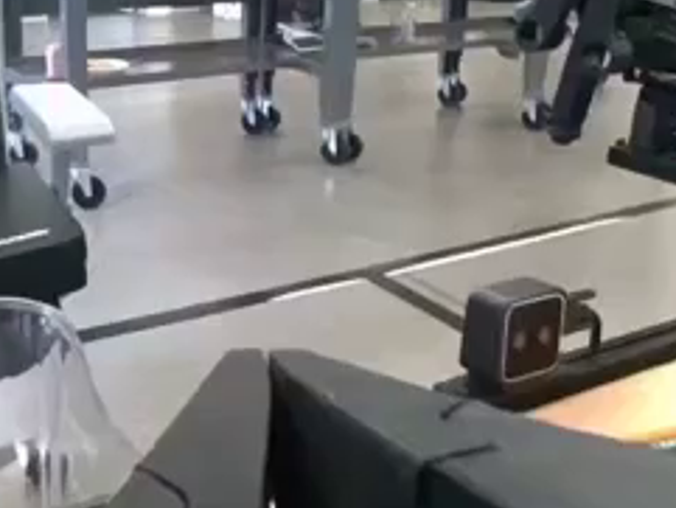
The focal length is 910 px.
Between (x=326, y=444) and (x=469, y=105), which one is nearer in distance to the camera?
(x=326, y=444)

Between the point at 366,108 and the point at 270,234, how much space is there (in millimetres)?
1939

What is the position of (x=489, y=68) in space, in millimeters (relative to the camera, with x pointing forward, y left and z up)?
(5770, -905, 1143)

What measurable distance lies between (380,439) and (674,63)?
0.851 m

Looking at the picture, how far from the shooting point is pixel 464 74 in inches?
223.33

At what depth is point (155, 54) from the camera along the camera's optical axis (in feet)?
14.325

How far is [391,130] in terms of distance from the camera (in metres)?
4.531

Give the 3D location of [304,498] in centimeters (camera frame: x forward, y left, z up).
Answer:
(9.7, 0.4, -2.6)

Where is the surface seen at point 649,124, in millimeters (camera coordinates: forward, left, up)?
(919, -292, 124)

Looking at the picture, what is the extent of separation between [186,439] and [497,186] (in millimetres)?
3824

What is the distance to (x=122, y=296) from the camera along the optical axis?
2.595 metres

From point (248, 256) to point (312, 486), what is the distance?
2.849 metres

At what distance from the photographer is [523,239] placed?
3.255 metres

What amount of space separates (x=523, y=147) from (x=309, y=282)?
193.0 cm

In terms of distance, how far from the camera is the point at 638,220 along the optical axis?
3503 mm

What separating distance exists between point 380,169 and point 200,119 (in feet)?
3.551

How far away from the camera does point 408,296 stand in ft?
9.121

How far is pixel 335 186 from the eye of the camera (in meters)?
3.678

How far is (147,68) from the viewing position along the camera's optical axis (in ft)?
14.048
